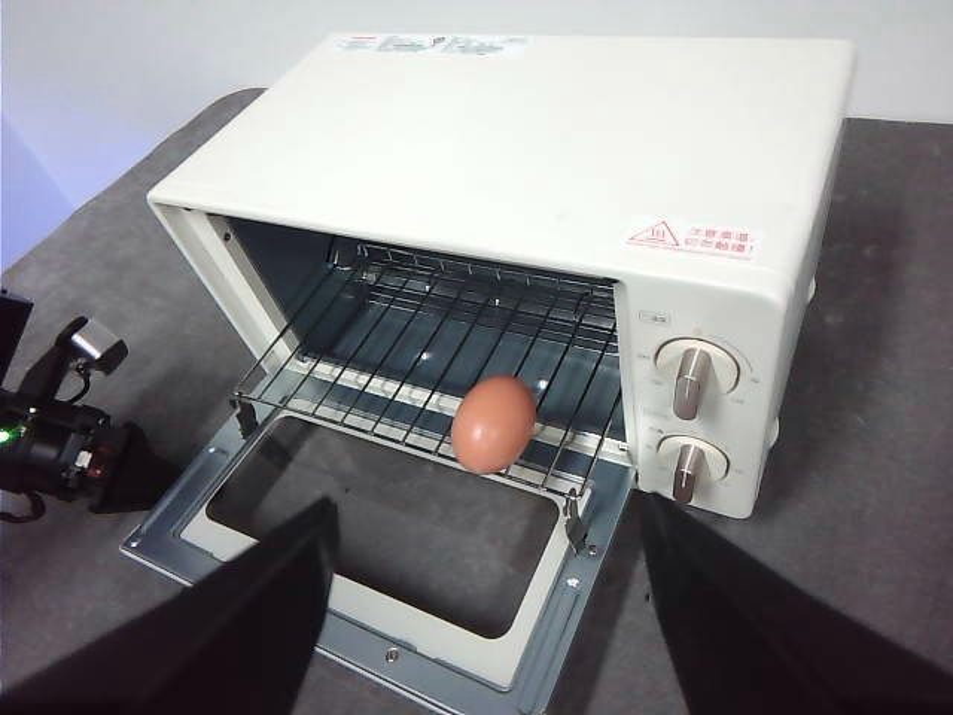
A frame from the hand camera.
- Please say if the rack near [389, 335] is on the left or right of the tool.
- left
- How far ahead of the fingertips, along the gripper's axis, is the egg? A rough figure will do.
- 9in
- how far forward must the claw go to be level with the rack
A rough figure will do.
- 16in
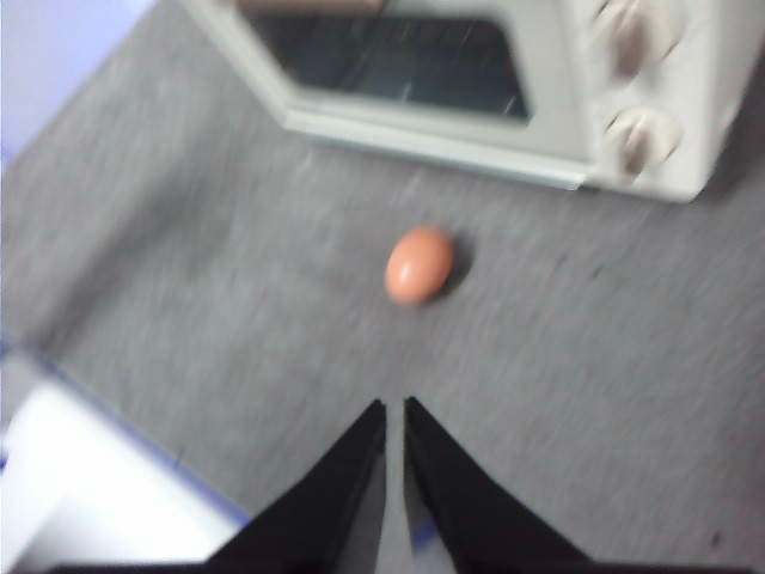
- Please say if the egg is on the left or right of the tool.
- right
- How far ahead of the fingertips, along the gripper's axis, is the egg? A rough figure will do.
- 10in
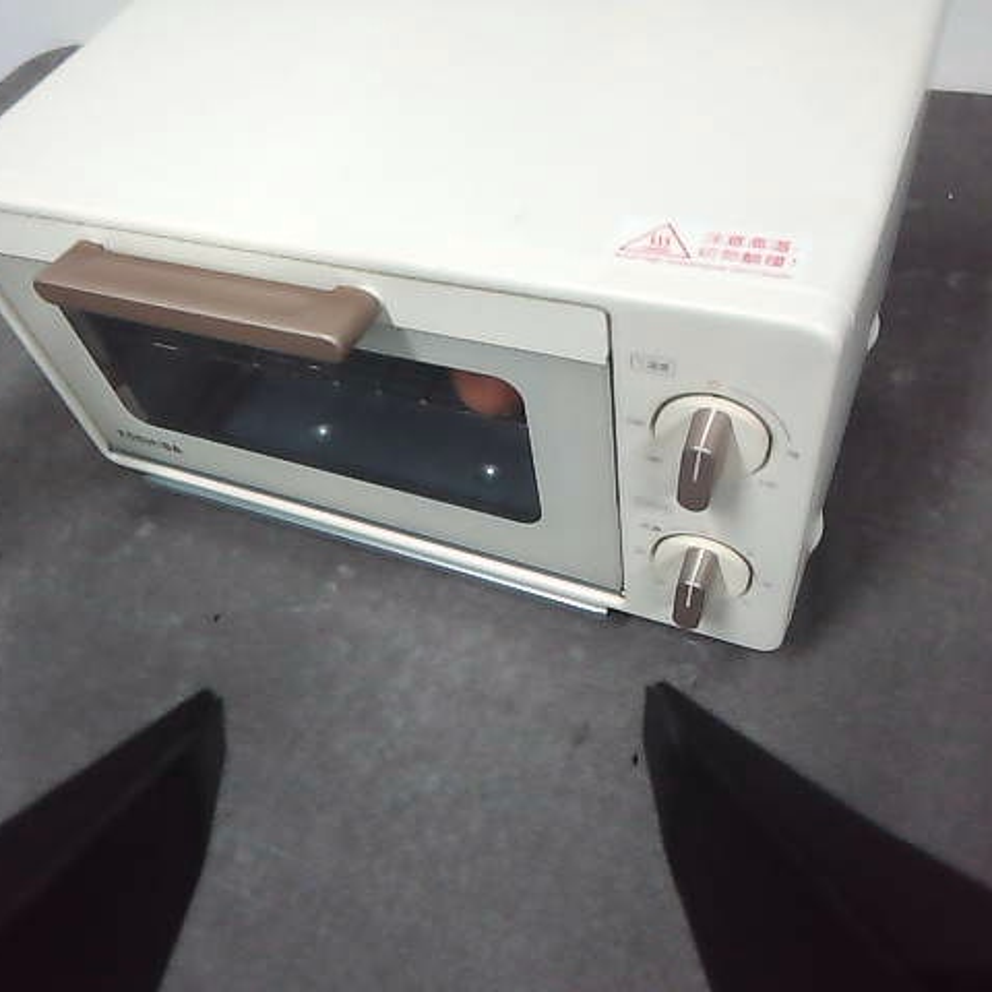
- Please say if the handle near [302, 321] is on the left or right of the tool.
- left
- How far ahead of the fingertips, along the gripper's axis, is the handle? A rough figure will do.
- 8in
